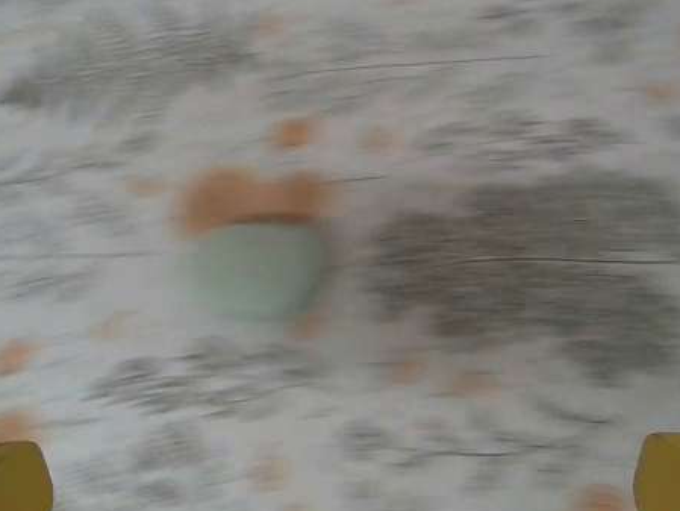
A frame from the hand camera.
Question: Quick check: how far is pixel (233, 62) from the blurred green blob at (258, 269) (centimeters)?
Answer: About 14.3 cm

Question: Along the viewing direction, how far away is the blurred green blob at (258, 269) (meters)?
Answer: About 0.256 m

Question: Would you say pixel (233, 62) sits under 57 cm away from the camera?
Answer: Yes

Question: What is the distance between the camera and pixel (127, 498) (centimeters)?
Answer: About 24.3 cm

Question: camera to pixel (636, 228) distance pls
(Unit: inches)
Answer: About 10.7 in

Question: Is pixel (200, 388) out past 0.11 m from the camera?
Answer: Yes

